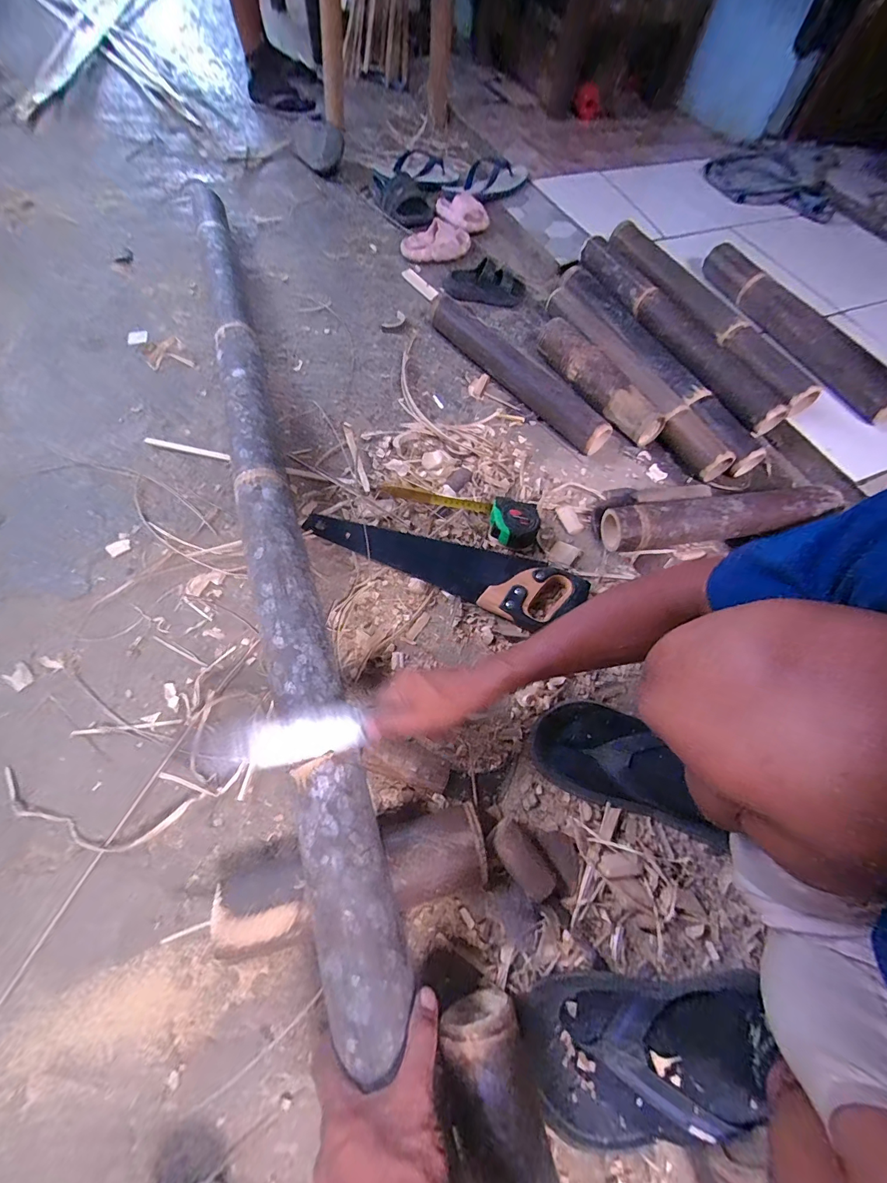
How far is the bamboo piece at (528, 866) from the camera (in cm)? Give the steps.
Edge pixels: (497, 823), (551, 896)
Physical size ≈ 10.3 cm
Apparent size = √((551 - 497)² + (896 - 823)²) = 91 px
Focal length ≈ 420 px
Distance = focal length × physical size / apparent size = 420 × 10.3 / 91 = 47.5 cm
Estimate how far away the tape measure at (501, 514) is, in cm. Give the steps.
Edge pixels: (378, 491), (539, 529)
Physical size ≈ 28.0 cm
Apparent size = √((539 - 378)² + (529 - 491)²) = 165 px
Distance = focal length × physical size / apparent size = 420 × 28.0 / 165 = 71.3 cm
